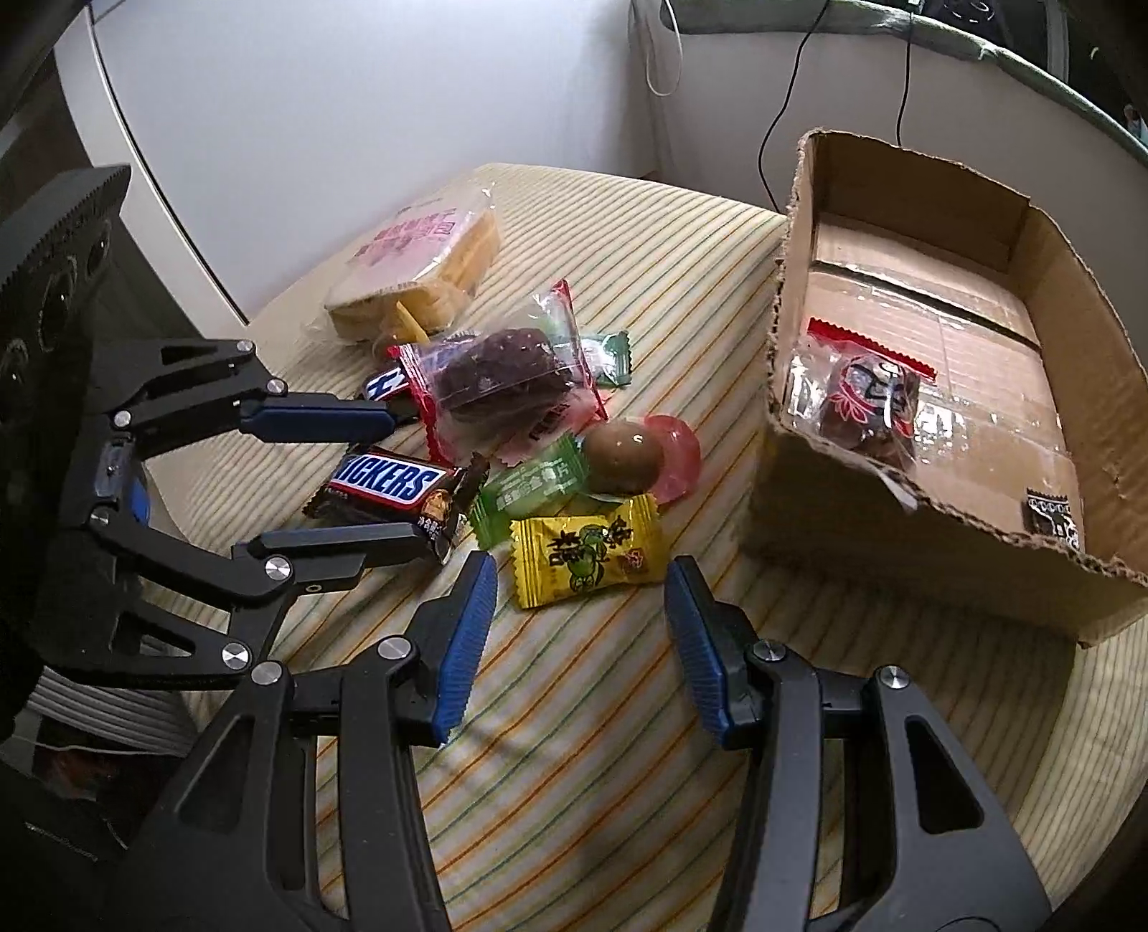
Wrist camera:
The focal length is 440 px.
(1) Provide the 3D position vector of the yellow candy in the camera's frame, axes x right, y up, z backward, in cm.
Solution: (-0.4, -3.2, -13.1)
(2) Locate the small dark wrapper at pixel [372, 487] in 3D relative to the camera. Output x, y, z in cm, where the axes are x right, y up, z backward.
Solution: (-7.1, -1.2, -14.1)
